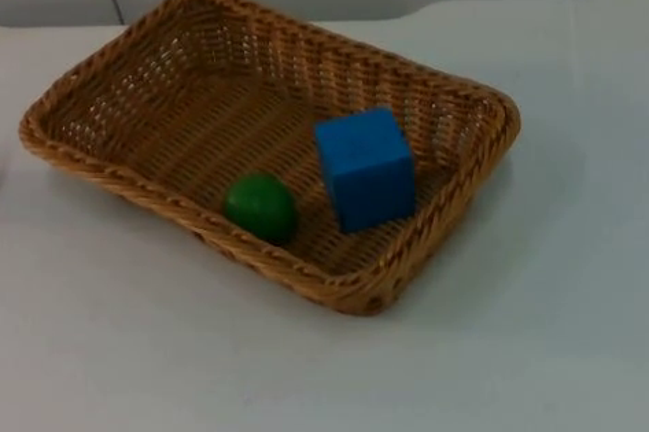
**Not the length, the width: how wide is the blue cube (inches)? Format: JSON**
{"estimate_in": 2.2}

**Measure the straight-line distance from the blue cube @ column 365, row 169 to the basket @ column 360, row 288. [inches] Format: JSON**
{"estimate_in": 3.6}

